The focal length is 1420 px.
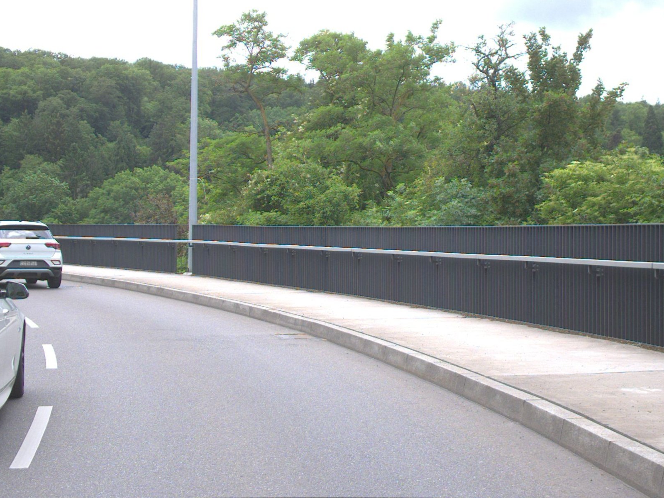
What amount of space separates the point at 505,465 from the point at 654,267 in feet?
20.9

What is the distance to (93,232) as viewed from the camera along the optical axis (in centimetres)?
4511

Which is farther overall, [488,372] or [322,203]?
[322,203]

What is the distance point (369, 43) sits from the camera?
3967 centimetres

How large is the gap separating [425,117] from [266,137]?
7453 mm

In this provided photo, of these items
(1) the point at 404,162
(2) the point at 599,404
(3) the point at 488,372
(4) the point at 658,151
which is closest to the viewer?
(2) the point at 599,404

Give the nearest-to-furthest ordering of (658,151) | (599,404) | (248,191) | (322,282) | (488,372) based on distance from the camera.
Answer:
1. (599,404)
2. (488,372)
3. (658,151)
4. (322,282)
5. (248,191)

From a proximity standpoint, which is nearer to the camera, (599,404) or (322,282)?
(599,404)

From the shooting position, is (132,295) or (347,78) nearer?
(132,295)

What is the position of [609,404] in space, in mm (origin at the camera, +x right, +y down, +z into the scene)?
(2072, 1151, 10646)

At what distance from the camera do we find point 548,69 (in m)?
27.3

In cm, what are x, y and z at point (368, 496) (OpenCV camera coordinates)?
(21, 140, 807)

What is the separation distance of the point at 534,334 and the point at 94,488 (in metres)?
9.94

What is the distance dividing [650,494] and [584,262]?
30.5 ft

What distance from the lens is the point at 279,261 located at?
104 feet

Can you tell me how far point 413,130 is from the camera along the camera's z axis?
38618 mm

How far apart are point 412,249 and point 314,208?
13.1m

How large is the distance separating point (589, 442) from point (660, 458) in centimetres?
94

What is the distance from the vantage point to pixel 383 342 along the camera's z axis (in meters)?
16.2

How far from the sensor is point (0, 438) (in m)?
10.3

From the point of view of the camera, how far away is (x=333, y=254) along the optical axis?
92.7ft

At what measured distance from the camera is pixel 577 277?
57.9 ft

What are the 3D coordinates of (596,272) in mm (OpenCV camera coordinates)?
(3119, 275, 16821)
